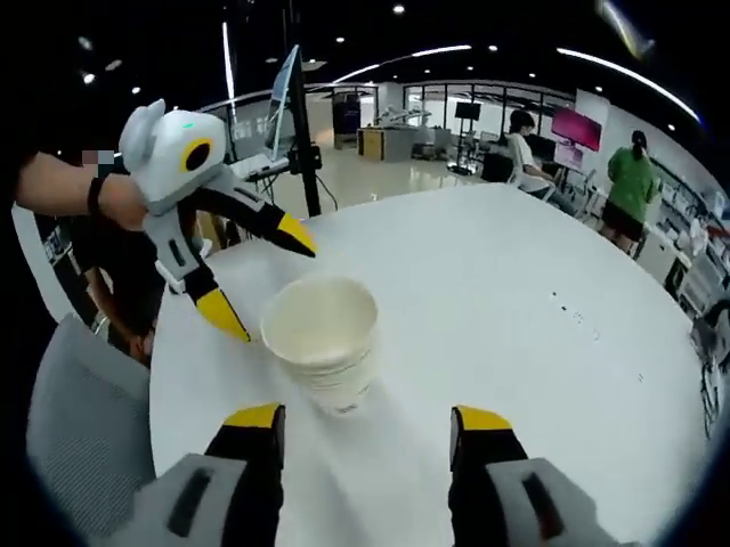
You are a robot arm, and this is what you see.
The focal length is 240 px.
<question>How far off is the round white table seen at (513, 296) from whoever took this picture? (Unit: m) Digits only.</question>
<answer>0.321</answer>
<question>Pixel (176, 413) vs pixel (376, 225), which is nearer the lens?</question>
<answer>pixel (176, 413)</answer>
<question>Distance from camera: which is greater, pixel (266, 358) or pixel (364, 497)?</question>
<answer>pixel (266, 358)</answer>
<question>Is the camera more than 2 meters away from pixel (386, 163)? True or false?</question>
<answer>True.</answer>
